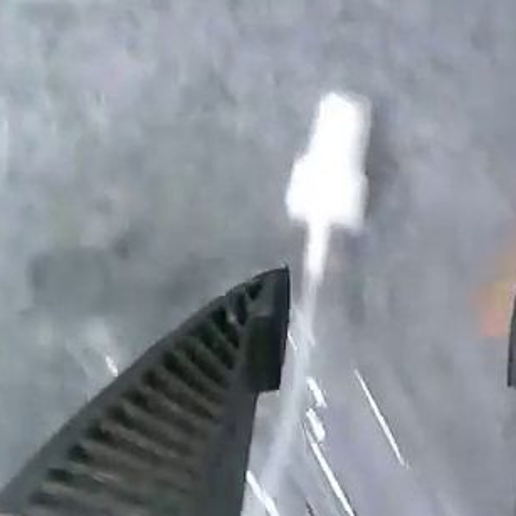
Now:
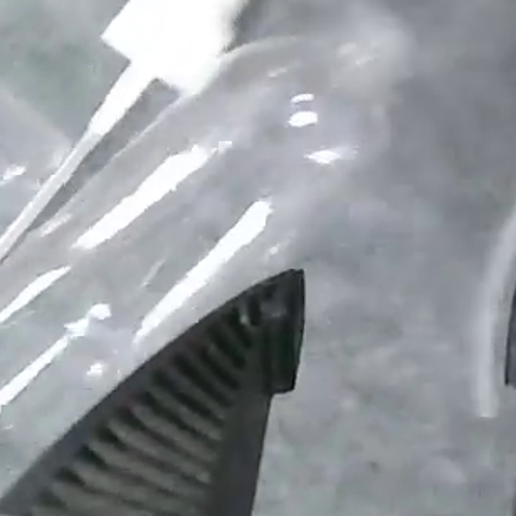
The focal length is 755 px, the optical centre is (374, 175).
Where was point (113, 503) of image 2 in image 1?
on the gripper
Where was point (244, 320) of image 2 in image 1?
on the gripper
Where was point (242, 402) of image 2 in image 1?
on the gripper
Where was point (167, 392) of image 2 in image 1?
on the gripper
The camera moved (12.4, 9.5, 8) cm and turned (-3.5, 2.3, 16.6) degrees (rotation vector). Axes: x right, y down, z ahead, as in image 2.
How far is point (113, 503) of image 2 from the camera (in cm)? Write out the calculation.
Same point in image 1: it moves with the camera, so can't triangulate
Depth by eye ≈ 8.2 cm
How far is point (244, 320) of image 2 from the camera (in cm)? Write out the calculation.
Same point in image 1: it moves with the camera, so can't triangulate
Depth by eye ≈ 11.8 cm
